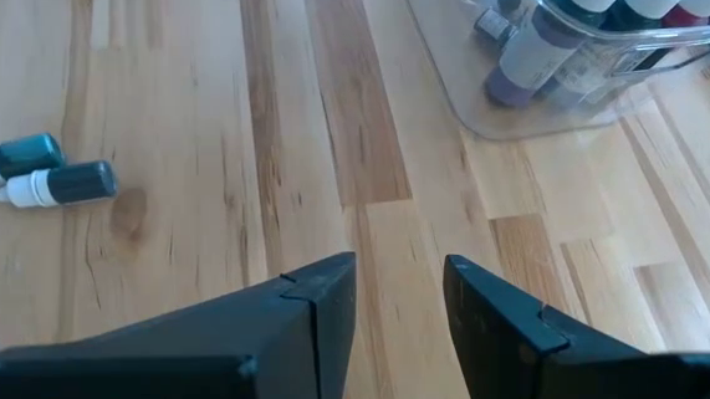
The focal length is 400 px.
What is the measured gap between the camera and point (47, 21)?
0.248 m

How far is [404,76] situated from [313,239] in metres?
0.135

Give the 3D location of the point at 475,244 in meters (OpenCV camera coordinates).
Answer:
(0.073, 0.027, 0.240)

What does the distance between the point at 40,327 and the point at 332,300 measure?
18.1 cm

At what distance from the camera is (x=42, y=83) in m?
0.232

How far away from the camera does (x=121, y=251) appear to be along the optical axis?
8.04 inches

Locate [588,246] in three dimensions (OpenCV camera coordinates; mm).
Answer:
(150, 30, 253)

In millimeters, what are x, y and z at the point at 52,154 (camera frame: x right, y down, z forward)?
(-148, -22, 201)

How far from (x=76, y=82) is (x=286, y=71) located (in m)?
0.121

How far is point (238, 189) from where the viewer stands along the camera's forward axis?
22.8 cm

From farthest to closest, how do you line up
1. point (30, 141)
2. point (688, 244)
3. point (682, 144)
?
point (682, 144) → point (688, 244) → point (30, 141)

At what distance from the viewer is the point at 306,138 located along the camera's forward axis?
0.813 ft

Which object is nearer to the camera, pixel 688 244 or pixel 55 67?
pixel 55 67

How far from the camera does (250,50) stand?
0.874ft

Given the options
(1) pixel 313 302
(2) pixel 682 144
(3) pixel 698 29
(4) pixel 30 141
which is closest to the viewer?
(1) pixel 313 302

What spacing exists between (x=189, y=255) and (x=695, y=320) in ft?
1.006

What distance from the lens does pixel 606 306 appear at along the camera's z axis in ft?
0.781

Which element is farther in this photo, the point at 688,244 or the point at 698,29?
the point at 688,244

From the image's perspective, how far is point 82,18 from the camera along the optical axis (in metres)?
0.253

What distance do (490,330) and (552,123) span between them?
0.847ft

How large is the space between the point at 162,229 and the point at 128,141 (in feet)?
0.187

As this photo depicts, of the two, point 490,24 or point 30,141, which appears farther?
point 490,24

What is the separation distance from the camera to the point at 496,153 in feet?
0.884
